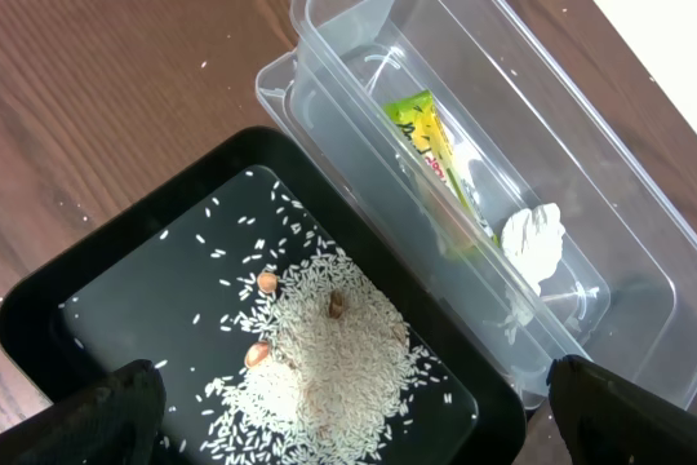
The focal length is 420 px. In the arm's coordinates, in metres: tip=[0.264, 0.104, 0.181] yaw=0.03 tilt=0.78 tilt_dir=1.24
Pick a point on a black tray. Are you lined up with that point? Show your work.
Black tray: at (131, 282)
Spot straight below the gripper: (254, 360)
Error right in the image ~ -0.080 m
Error up in the image ~ 0.046 m
Image right, in the arm's axes = (cos(yaw), sin(yaw)) = (cos(0.03), sin(0.03)) = (1.000, 0.030)
Image up, in the arm's axes = (-sin(yaw), cos(yaw)) = (-0.030, 1.000)
Move = error right * image right + error up * image up = -0.080 * (1.000, 0.030) + 0.046 * (-0.030, 1.000) = (-0.081, 0.044) m
Target = tip + move = (0.264, 0.104) + (-0.081, 0.044) = (0.183, 0.148) m
Length of the move = sqrt((-0.081)**2 + 0.044**2) = 0.092 m
Lined up (within 0.02 m)? 0.092 >= 0.02, so no
